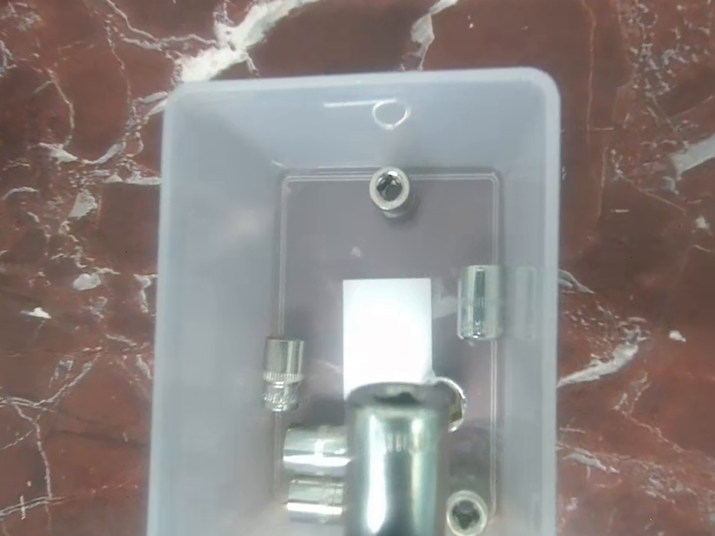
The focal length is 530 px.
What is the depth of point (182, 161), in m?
0.153
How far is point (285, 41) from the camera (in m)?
0.223
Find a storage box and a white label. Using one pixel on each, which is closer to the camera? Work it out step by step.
Storage box: at (357, 82), depth ≈ 14.2 cm
White label: at (383, 329), depth ≈ 21.0 cm
Depths: 14.2 < 21.0
Closer to the camera: storage box
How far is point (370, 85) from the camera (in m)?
0.142
